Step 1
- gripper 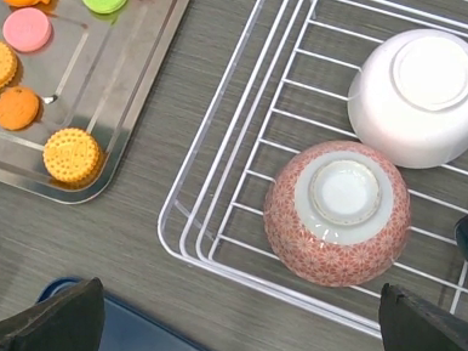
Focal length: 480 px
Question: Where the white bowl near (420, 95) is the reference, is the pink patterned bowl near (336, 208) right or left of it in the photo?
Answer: Left

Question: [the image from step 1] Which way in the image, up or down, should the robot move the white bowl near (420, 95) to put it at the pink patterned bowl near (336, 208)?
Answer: Down

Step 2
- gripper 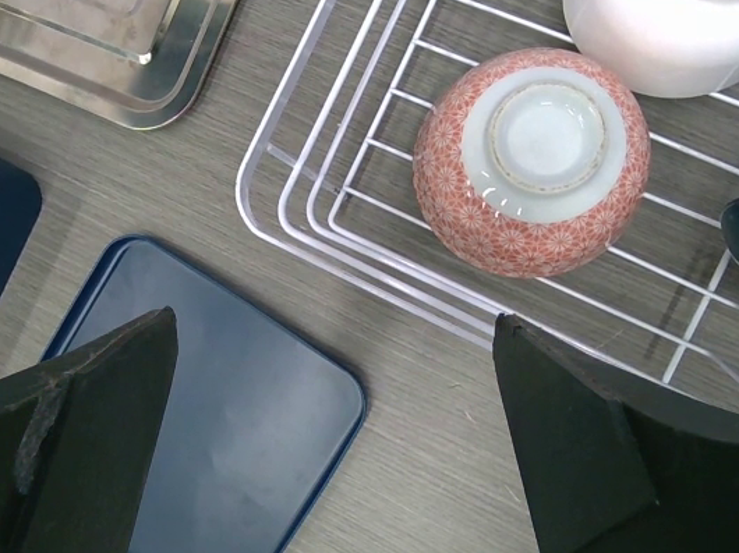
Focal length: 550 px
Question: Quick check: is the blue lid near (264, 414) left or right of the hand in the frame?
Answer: Left

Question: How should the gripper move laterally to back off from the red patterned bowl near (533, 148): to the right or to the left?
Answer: Left

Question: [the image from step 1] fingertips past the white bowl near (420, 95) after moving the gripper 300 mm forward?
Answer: Yes

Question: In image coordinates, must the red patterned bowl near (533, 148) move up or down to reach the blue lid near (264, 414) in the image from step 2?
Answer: Down

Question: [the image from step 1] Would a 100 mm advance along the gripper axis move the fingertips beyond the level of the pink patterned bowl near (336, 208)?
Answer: No

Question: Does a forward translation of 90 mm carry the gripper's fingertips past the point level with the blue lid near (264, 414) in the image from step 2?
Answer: Yes

